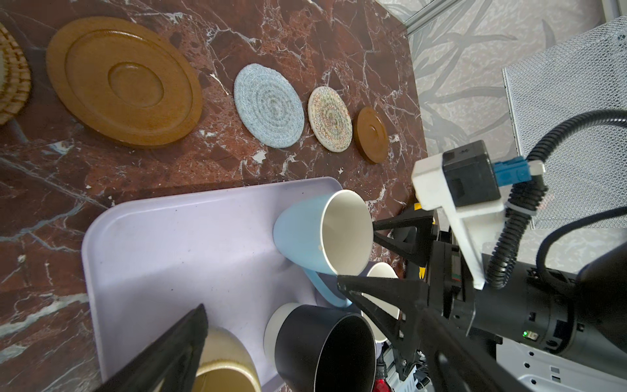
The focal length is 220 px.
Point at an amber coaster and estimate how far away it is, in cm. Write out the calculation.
Position in the image: (125, 82)
Edge pixels: (95, 129), (153, 32)
Size in pixels = sqrt((153 - 95)^2 + (129 - 32)^2) = 113 px
Physical size ≈ 10.5 cm
Depth = focal length * physical size / size in pixels = 220 * 10.5 / 113 = 20.4 cm
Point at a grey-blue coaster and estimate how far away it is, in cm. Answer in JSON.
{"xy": [268, 105], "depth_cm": 29.9}
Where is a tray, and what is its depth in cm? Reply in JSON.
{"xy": [173, 252], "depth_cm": 21.2}
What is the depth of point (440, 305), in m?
0.15
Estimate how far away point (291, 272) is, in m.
0.30
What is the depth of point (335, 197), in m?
0.23
